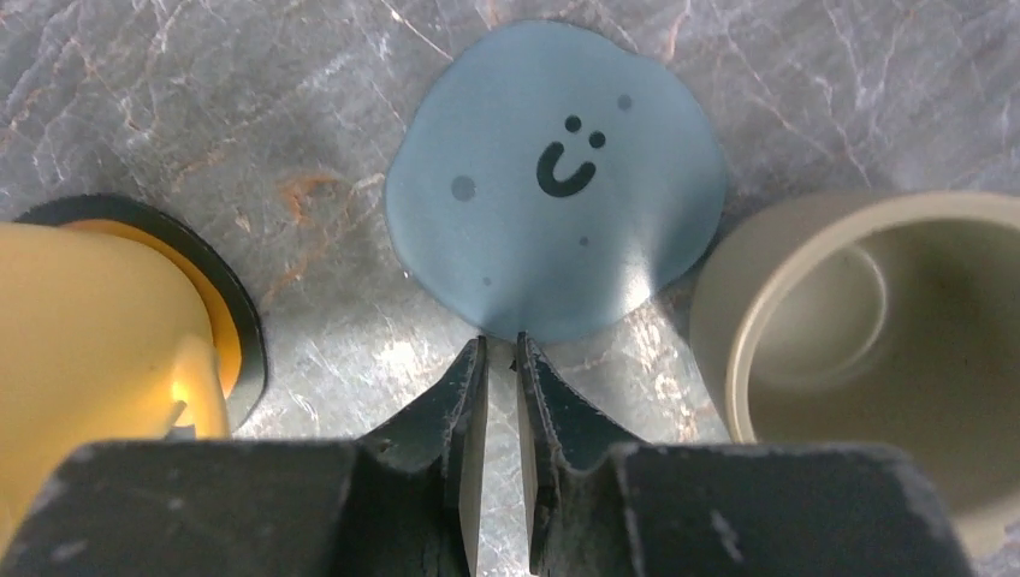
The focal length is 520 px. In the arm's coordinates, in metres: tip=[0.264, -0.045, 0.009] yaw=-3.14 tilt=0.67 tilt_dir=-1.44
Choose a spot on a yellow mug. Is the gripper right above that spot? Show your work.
Yellow mug: pixel (107, 354)
Going straight down, the gripper lands at: (503, 344)
Error right in the picture: about -0.084 m
Error up in the picture: about 0.009 m
Picture right, in the arm's axes = (cos(yaw), sin(yaw)) = (cos(-3.14), sin(-3.14)) = (-1.000, -0.002)
Picture up, in the arm's axes = (-sin(yaw), cos(yaw)) = (0.002, -1.000)
Move = error right * picture right + error up * picture up = -0.084 * (-1.000, -0.002) + 0.009 * (0.002, -1.000) = (0.084, -0.009) m
Target = tip + move = (0.264, -0.045) + (0.084, -0.009) = (0.348, -0.054) m
Distance to move = sqrt(0.084^2 + (-0.009)^2) = 0.084 m
Lined up (within 0.02 m)? 0.084 >= 0.02, so no
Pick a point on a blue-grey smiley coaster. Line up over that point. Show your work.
Blue-grey smiley coaster: pixel (557, 174)
Going straight down, the gripper lands at: (503, 344)
Error right in the picture: about 0.015 m
Error up in the picture: about 0.049 m
Picture right, in the arm's axes = (cos(yaw), sin(yaw)) = (cos(-3.14), sin(-3.14)) = (-1.000, -0.002)
Picture up, in the arm's axes = (-sin(yaw), cos(yaw)) = (0.002, -1.000)
Move = error right * picture right + error up * picture up = 0.015 * (-1.000, -0.002) + 0.049 * (0.002, -1.000) = (-0.015, -0.049) m
Target = tip + move = (0.264, -0.045) + (-0.015, -0.049) = (0.249, -0.094) m
Distance to move = sqrt((-0.015)^2 + (-0.049)^2) = 0.051 m
Lined up already (within 0.02 m)? 0.051 >= 0.02, so no
